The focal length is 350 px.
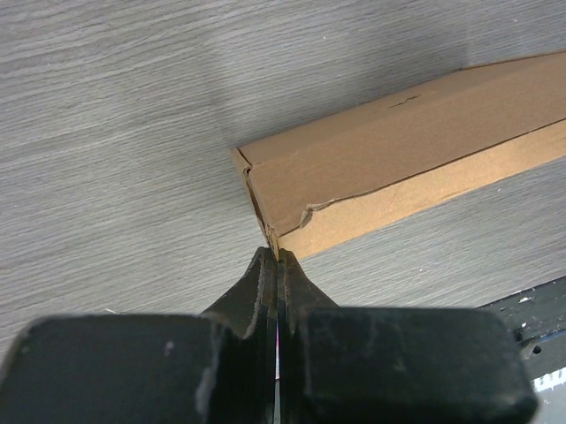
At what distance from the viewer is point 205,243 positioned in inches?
9.85

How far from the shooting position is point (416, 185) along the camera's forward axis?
6.20 inches

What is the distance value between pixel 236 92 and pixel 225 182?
6.0 cm

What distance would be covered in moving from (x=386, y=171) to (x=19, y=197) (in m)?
0.223

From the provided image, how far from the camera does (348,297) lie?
287 mm

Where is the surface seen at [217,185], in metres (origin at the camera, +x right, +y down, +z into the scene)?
(-0.046, -0.019, 0.241)

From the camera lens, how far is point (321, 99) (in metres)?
0.239

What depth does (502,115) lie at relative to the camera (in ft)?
0.517

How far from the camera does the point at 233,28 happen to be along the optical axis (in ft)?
0.709

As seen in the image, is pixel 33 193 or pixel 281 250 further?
pixel 33 193

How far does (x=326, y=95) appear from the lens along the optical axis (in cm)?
23.9

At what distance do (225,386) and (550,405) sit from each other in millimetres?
482

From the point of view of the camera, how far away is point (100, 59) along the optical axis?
0.678 feet

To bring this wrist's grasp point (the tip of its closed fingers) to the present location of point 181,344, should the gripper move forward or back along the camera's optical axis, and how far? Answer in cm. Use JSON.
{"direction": "back", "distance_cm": 11.7}

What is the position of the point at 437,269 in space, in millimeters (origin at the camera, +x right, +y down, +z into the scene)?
(132, 48, 297)

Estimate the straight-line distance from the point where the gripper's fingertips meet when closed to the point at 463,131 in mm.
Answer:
103

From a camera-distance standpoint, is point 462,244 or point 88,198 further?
point 462,244

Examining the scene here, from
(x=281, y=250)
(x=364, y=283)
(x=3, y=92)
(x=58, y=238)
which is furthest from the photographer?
(x=364, y=283)

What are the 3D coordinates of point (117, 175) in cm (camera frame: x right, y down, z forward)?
(-10.9, -2.5, 22.6)

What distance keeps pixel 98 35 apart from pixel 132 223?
117mm

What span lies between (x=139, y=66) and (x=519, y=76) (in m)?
0.210

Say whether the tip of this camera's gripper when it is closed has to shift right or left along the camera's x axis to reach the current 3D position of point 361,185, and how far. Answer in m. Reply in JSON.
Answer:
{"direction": "right", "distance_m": 0.038}

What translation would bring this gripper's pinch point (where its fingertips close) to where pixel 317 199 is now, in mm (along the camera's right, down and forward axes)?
(19, -25, 6)

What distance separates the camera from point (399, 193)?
15.8 centimetres

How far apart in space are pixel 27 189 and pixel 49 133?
0.128 feet

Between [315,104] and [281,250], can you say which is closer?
[281,250]

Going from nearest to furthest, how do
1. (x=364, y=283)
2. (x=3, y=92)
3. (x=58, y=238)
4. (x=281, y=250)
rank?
(x=281, y=250)
(x=3, y=92)
(x=58, y=238)
(x=364, y=283)
